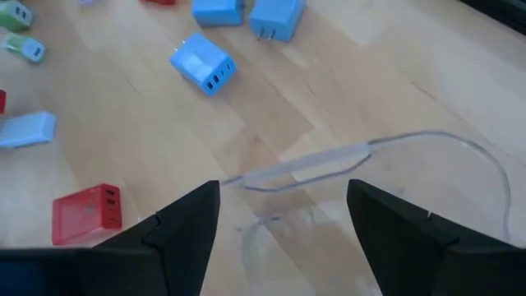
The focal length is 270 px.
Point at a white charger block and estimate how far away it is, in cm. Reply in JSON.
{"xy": [26, 130], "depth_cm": 32.0}
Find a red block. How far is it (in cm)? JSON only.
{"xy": [86, 210], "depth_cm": 25.3}
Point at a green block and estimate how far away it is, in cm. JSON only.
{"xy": [15, 13], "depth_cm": 39.1}
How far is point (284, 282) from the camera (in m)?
0.221
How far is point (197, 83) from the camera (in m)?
0.278
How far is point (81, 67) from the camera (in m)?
0.357
